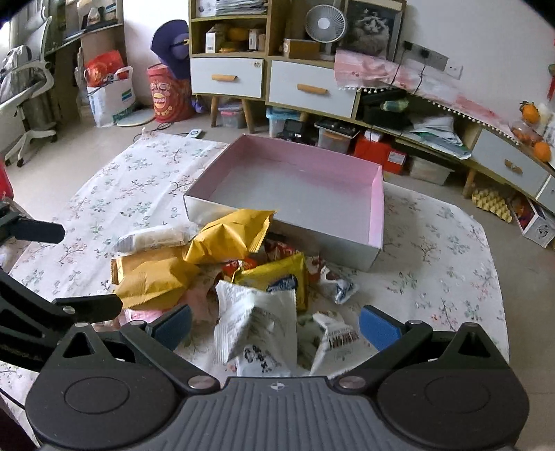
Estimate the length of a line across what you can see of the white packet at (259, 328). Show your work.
Actual size ~ 6.5 cm
Edge pixels: (215, 328), (296, 329)
Size in the image = sqrt((296 - 215)**2 + (329 - 328)**2) = 81 px
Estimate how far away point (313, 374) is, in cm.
19.0
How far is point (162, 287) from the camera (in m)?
0.19
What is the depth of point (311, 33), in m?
0.80
